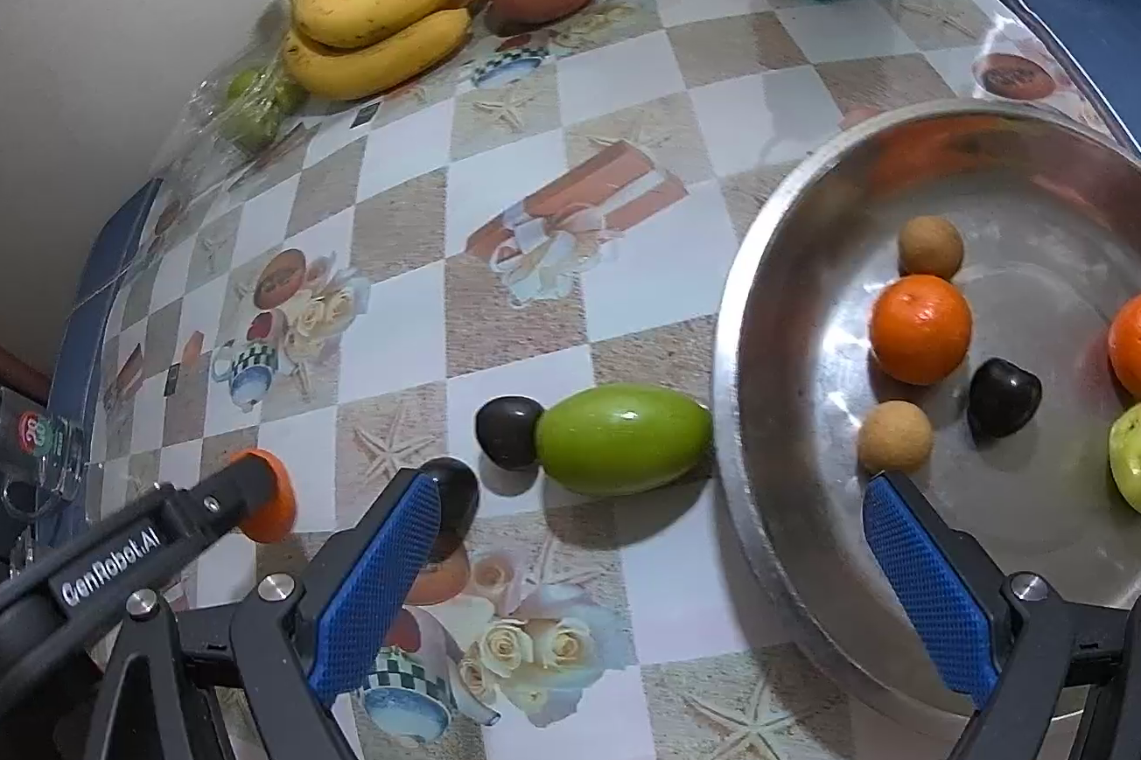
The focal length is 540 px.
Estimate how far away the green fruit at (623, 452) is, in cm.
17.2
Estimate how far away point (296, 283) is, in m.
0.270
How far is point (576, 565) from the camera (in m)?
0.177
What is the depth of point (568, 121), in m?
0.264
